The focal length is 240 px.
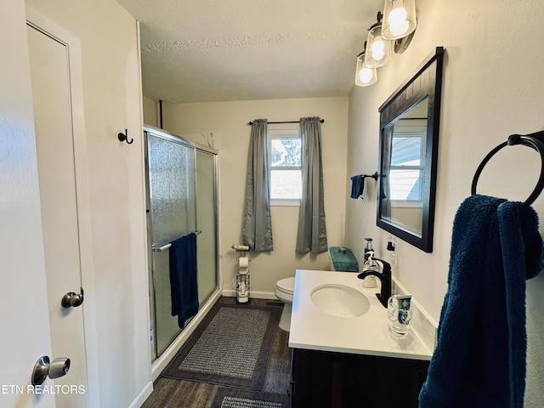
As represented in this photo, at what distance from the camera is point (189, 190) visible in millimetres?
2283

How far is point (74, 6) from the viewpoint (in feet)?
3.55

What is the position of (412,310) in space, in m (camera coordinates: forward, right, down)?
(1.02, 0.60, 0.45)

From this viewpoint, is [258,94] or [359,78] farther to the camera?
[258,94]

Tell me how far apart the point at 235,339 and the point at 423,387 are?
1.97m

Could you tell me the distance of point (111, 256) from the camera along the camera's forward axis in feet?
4.26

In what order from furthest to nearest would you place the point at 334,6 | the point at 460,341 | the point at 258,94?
the point at 258,94
the point at 334,6
the point at 460,341

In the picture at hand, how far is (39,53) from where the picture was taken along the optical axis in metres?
0.95

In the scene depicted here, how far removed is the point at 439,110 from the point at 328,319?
0.97 meters

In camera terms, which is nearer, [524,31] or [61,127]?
[524,31]

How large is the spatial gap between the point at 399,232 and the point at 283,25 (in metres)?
1.41

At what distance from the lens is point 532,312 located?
53cm

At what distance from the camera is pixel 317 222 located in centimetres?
273

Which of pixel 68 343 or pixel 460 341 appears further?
pixel 68 343

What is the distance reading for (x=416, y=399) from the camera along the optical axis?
0.90 m

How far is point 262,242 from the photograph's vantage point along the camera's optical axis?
2.88 metres

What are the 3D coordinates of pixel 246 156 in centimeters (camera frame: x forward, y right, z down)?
(289, -30, -57)

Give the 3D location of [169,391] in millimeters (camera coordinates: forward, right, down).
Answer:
(1675, -714, 1307)

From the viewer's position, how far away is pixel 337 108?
2707 mm

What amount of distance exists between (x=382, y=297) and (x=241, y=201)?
2001 millimetres

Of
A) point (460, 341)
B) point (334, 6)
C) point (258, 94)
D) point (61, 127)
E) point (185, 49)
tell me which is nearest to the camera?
point (460, 341)

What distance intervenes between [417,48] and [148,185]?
1.73 meters

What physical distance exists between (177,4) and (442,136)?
1509mm
